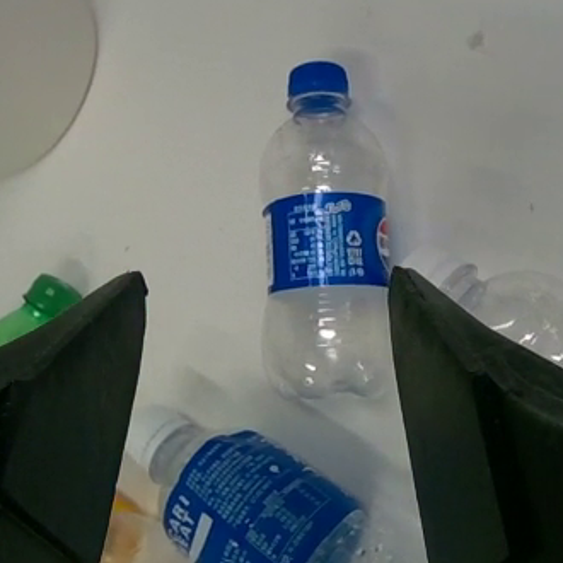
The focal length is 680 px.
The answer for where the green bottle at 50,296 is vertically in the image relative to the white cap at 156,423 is up.
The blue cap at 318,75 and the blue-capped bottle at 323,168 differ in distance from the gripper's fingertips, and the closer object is the blue-capped bottle.
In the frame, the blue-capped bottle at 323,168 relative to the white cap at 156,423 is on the right.
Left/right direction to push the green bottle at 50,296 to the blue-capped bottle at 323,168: right.
